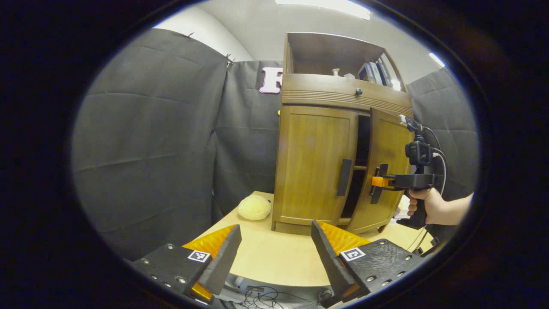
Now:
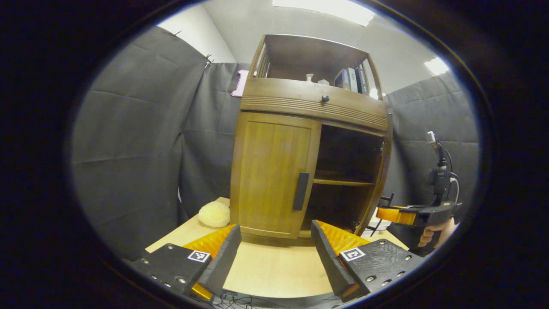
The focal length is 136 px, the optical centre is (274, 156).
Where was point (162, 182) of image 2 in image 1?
[196, 179]
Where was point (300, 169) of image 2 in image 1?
[342, 156]
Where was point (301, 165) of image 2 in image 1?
[343, 152]
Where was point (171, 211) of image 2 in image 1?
[205, 208]
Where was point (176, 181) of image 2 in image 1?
[211, 178]
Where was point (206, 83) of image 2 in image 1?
[232, 81]
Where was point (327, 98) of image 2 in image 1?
[360, 91]
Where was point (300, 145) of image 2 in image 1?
[340, 135]
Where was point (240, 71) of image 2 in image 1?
[264, 68]
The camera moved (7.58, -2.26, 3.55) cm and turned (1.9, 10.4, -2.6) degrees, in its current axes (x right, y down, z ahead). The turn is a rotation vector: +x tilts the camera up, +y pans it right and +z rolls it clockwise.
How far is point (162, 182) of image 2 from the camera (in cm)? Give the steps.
In image 1: (196, 179)
Lens distortion: too large to triangulate
Estimated depth ~ 71.8 cm
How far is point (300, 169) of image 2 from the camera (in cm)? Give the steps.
In image 1: (342, 156)
Lens distortion: too large to triangulate
Estimated depth ~ 48.4 cm
